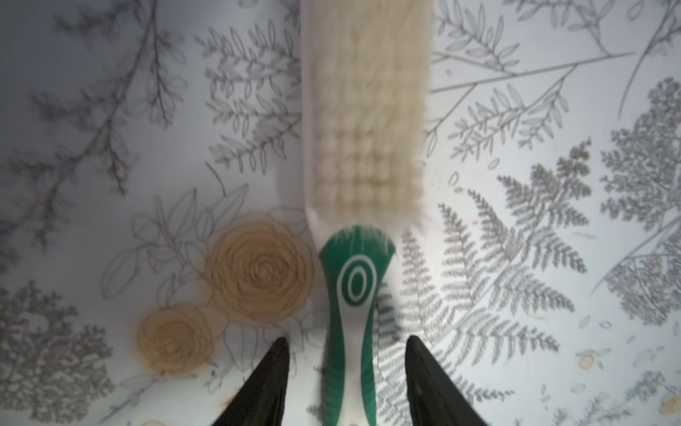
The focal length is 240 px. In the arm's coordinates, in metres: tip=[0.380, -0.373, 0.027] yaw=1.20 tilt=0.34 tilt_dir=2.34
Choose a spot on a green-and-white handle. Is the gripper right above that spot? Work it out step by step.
Green-and-white handle: pixel (355, 255)
Where the gripper would land: (344, 347)
Error right in the picture: about 0.003 m
Error up in the picture: about 0.039 m
Picture right, in the arm's axes = (cos(yaw), sin(yaw)) = (cos(1.20), sin(1.20)) = (0.362, 0.932)
Picture up, in the arm's axes = (-sin(yaw), cos(yaw)) = (-0.932, 0.362)
Move = error right * picture right + error up * picture up = 0.003 * (0.362, 0.932) + 0.039 * (-0.932, 0.362) = (-0.035, 0.017) m
New position = tip + move = (0.380, -0.373) + (-0.035, 0.017) = (0.345, -0.356) m
Distance to move = sqrt((-0.035)^2 + 0.017^2) = 0.039 m
Lined up (within 0.02 m)? 0.039 >= 0.02, so no
